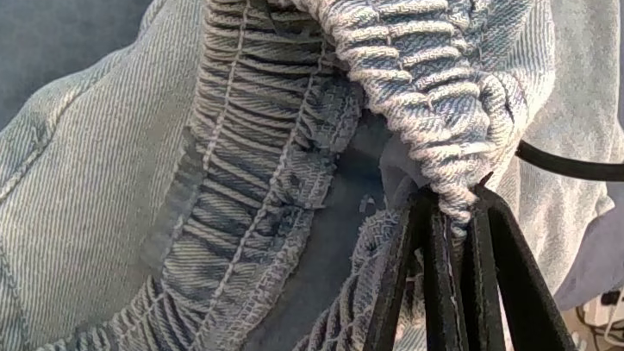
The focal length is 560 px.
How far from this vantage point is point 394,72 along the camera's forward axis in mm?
123

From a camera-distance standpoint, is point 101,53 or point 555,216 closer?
point 101,53

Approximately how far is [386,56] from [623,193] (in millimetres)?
341

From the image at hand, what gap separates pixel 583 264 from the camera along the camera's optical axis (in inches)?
15.60

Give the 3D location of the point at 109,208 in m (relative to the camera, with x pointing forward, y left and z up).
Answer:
(0.215, 0.071, -0.012)

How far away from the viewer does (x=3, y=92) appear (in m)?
0.216

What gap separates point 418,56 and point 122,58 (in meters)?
0.130

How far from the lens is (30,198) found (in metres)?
0.207

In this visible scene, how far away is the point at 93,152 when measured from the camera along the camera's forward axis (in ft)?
0.687

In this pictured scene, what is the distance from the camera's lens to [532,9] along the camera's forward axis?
0.455ft

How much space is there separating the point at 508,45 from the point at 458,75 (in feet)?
0.067

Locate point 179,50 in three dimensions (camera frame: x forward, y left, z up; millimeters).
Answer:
(219, 47, 45)

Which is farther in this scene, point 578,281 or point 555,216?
point 578,281

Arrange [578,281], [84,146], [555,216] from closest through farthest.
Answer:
1. [84,146]
2. [555,216]
3. [578,281]

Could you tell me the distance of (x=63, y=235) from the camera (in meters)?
0.212

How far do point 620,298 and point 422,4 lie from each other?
1.396 m

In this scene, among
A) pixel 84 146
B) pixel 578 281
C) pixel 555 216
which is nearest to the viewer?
pixel 84 146

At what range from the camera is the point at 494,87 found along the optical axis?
5.14 inches

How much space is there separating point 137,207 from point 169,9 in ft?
0.243

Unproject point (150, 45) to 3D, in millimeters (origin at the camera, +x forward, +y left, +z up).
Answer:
(217, 56, 46)

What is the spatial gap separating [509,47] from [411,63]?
0.102 feet

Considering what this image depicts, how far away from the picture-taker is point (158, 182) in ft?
0.720
